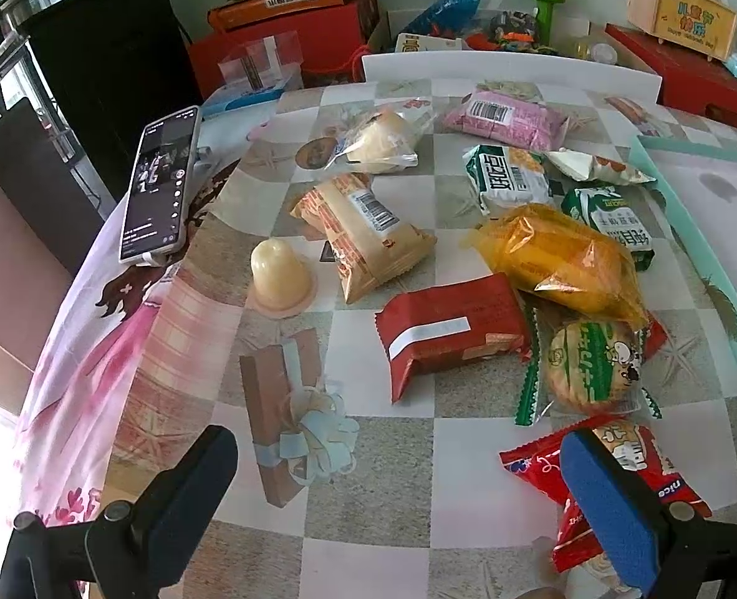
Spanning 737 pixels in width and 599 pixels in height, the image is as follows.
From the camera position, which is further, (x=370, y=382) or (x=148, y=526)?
(x=370, y=382)

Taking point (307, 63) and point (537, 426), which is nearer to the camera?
point (537, 426)

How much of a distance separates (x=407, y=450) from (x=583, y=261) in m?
0.133

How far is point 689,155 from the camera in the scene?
265 millimetres

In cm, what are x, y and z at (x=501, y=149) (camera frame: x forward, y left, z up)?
(27.0, -10.1, 11.8)

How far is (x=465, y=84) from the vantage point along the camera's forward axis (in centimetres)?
37.9

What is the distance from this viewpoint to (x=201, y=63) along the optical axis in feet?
1.758

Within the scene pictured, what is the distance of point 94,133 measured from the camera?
15.52 inches

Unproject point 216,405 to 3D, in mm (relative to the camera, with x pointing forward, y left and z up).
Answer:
(204, 89, -60)

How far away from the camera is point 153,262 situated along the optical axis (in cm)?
29.6

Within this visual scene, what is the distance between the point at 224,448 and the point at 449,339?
12.3 centimetres

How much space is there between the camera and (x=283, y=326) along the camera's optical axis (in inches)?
9.33

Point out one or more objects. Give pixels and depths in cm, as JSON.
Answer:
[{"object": "round green-wrapped cracker", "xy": [592, 365], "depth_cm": 16.7}, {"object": "red packet", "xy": [451, 325], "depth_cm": 19.0}, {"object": "orange bag", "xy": [563, 259], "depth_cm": 18.0}, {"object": "phone", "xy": [158, 185], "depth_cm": 31.2}, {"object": "pink packet", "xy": [501, 119], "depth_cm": 29.5}, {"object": "jelly cup", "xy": [280, 272], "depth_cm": 22.4}]

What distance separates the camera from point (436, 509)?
0.161 metres

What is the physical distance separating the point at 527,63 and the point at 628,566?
507mm

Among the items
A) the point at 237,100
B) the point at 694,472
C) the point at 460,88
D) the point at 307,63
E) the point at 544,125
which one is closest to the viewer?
the point at 694,472

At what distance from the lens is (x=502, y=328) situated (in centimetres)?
18.5

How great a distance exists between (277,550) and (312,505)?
0.104ft
